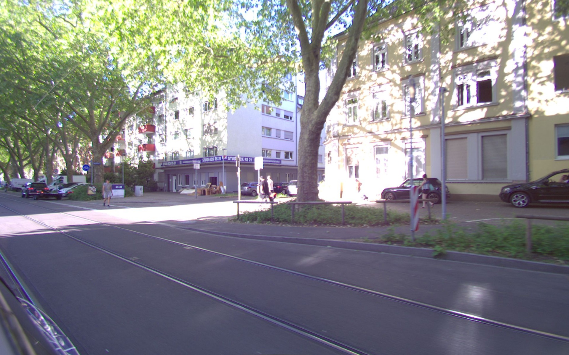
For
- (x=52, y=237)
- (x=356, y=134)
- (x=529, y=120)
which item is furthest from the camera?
(x=356, y=134)

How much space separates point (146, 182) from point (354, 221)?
3919 cm

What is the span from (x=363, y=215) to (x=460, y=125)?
1188 cm

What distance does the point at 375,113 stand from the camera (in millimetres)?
21879

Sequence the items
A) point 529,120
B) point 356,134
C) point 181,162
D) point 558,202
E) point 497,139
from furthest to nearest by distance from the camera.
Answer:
point 181,162, point 356,134, point 497,139, point 529,120, point 558,202

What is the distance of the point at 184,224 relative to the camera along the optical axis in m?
11.3

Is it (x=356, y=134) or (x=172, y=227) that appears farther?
(x=356, y=134)

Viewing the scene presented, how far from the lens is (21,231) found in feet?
31.2

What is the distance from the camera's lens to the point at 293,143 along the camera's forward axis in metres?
42.4

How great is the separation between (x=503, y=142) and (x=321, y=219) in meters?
13.5

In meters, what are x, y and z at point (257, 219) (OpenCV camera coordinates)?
(-0.87, 1.63, 11.43)

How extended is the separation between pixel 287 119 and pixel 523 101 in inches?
1221

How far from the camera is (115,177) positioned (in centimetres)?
4551

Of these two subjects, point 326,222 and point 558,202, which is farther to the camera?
point 558,202

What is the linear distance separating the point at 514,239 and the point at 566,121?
43.0ft

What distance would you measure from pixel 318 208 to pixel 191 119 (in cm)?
3089

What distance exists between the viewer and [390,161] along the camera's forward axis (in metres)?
24.3

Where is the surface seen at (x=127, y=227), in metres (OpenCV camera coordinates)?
(-5.25, 1.71, 10.16)

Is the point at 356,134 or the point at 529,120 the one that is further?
the point at 356,134

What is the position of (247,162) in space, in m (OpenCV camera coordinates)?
(-3.71, -1.55, 33.54)

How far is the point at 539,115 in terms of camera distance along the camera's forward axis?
15.4 m

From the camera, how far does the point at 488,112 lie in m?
16.9

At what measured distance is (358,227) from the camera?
923cm
